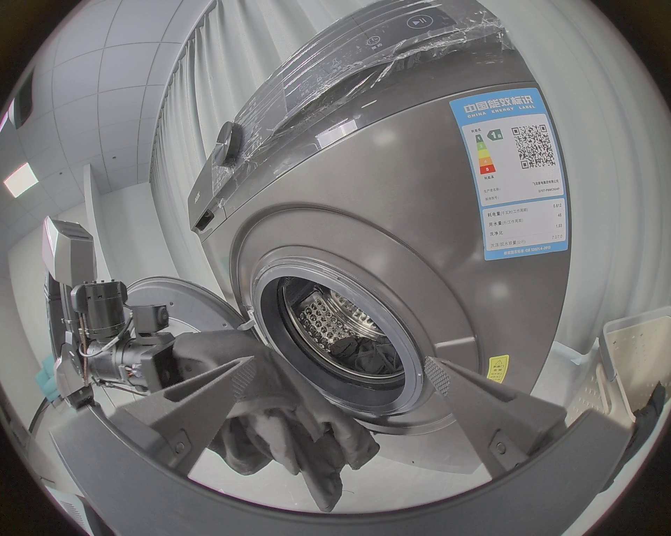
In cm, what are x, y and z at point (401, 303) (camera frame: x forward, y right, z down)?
(17.0, 6.4, 3.6)

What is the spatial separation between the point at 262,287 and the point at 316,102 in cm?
26.4

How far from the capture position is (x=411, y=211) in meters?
0.124

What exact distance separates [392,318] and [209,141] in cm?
137.0

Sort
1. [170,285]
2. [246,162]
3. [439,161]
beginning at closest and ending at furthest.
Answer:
[439,161] < [246,162] < [170,285]

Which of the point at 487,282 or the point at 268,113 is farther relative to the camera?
the point at 268,113

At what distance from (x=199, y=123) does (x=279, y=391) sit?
1557mm

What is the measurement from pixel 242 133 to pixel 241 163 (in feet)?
0.129

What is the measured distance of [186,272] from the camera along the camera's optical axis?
2275 mm

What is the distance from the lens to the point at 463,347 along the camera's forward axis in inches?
5.73

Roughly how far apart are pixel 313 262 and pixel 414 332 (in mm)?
134

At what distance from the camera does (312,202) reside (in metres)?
0.166

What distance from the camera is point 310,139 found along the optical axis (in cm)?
13.6

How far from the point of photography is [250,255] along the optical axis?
28.5cm

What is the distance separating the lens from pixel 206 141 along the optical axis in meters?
0.857

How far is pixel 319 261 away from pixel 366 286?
6.1cm

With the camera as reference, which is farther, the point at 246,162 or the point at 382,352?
the point at 382,352

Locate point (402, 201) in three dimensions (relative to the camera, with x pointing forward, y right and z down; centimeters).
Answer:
(12.4, 4.8, -4.8)

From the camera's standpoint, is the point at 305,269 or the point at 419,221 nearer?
the point at 419,221

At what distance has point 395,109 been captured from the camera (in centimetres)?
9.6

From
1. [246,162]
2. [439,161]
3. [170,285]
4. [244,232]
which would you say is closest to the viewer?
[439,161]

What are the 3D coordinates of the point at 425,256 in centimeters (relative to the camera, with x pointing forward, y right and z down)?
(13.3, 6.9, -0.8)

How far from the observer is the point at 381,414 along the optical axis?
0.878 feet
